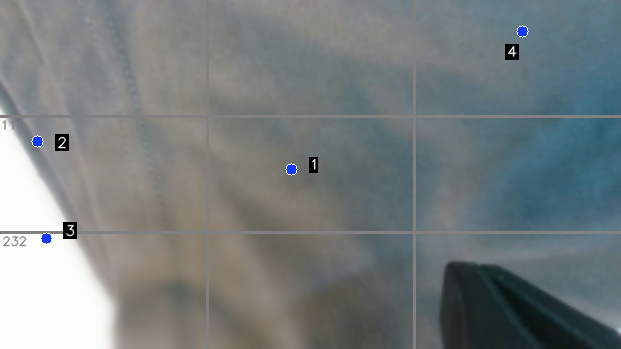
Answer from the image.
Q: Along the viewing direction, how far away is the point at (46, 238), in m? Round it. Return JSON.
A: {"result_m": 0.14}
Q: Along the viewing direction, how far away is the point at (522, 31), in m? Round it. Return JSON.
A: {"result_m": 0.13}
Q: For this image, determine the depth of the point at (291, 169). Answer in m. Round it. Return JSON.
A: {"result_m": 0.13}
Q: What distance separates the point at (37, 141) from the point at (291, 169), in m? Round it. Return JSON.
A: {"result_m": 0.08}
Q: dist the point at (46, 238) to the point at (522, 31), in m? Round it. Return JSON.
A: {"result_m": 0.16}
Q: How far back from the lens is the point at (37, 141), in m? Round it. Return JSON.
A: {"result_m": 0.14}
